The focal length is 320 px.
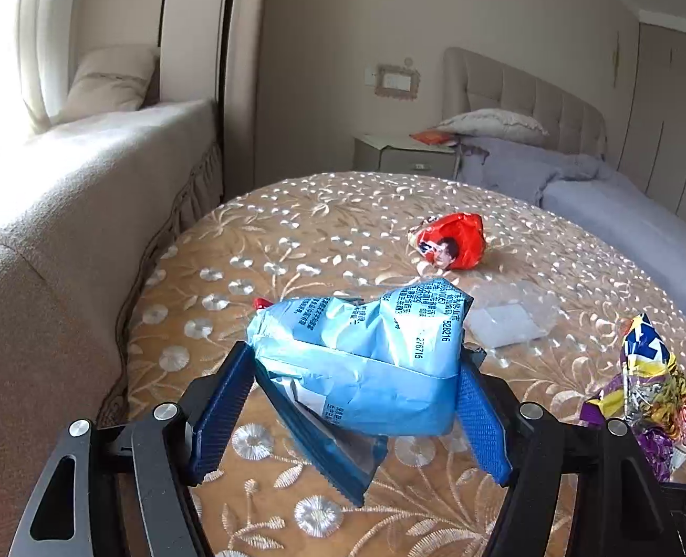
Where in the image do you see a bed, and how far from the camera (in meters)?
[607, 200], 1.000 meters

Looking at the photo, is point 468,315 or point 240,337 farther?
point 468,315

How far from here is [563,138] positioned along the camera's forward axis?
1.90 meters

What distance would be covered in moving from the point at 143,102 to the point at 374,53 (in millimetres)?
1212

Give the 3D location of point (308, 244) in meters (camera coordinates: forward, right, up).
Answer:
(0.357, -0.039, 0.038)

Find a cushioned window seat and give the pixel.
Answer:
(30, 210)

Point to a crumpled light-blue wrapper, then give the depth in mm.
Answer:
[360,358], 100 mm

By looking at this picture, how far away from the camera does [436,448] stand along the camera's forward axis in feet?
0.56

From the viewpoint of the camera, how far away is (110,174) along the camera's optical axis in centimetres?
23.4

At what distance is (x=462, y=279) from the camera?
0.33 meters

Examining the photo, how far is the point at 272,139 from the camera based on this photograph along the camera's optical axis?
158.5 centimetres

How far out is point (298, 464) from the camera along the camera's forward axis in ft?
0.51

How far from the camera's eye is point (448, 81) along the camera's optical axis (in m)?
1.55

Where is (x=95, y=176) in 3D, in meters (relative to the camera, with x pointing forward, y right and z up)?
(0.211, -0.217, 0.087)

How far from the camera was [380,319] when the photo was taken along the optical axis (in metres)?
0.10

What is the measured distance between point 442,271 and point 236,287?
0.21m

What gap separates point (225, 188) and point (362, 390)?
3.796 ft

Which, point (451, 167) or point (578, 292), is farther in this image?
point (451, 167)

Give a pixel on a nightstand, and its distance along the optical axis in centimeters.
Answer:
[405, 156], 149.8 centimeters

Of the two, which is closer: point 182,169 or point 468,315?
point 468,315

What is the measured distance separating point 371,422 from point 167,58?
1390mm

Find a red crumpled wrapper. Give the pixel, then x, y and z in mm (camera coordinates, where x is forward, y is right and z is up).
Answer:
(449, 240), at (318, 110, 38)
